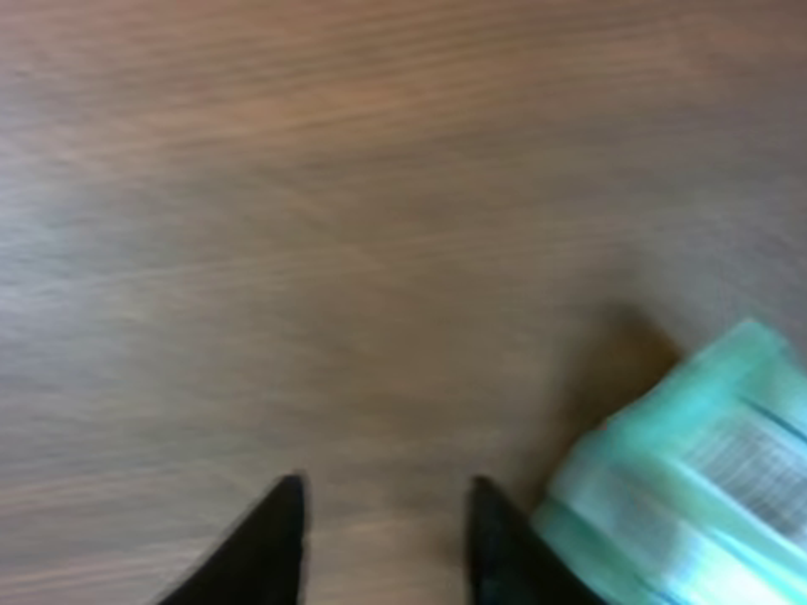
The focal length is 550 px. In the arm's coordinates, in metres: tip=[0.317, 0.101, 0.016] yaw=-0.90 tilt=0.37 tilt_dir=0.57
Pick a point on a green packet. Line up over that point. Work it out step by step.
Green packet: at (737, 498)
Going straight down, the gripper lands at: (381, 447)
Gap right in the picture: about 0.069 m
Gap up in the picture: about -0.003 m
Picture right, in the arm's axes = (cos(yaw), sin(yaw)) = (cos(-0.90), sin(-0.90)) = (0.622, -0.783)
Picture up, in the arm's axes = (-sin(yaw), cos(yaw)) = (0.783, 0.622)
Move = gap right * picture right + gap up * picture up = 0.069 * (0.622, -0.783) + (-0.003) * (0.783, 0.622) = (0.041, -0.056) m
Target = tip + move = (0.317, 0.101) + (0.041, -0.056) = (0.358, 0.045) m
Distance to move = sqrt(0.041^2 + (-0.056)^2) = 0.069 m
Already lined up (within 0.02 m)? 0.069 >= 0.02, so no
